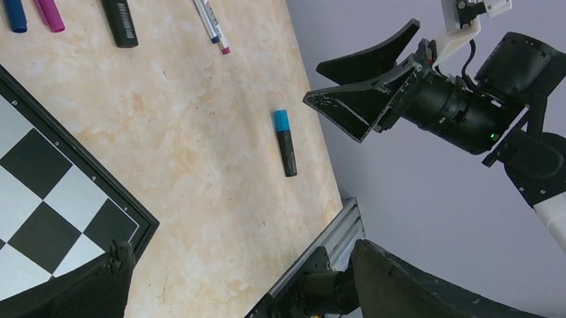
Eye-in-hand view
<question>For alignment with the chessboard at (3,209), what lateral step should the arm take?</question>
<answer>Left by 14.9 centimeters.</answer>
